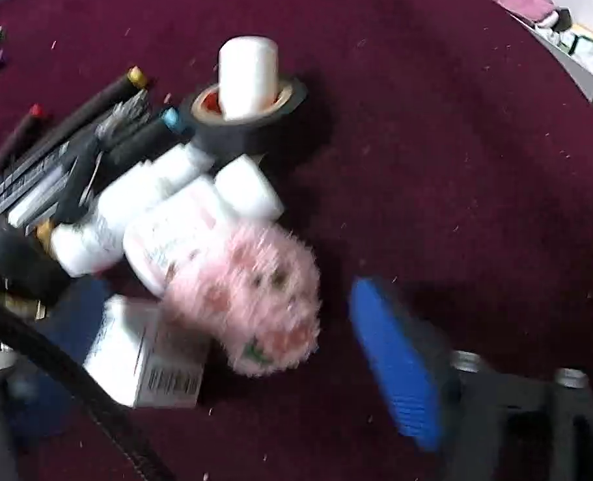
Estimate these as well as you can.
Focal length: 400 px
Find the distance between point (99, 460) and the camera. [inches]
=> 6.7 in.
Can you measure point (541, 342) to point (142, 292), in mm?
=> 199 mm.
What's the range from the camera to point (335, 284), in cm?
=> 18.5 cm.
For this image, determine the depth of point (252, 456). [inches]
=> 6.4 in.
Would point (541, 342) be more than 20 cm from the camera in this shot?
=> No.
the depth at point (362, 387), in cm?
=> 16.6 cm.
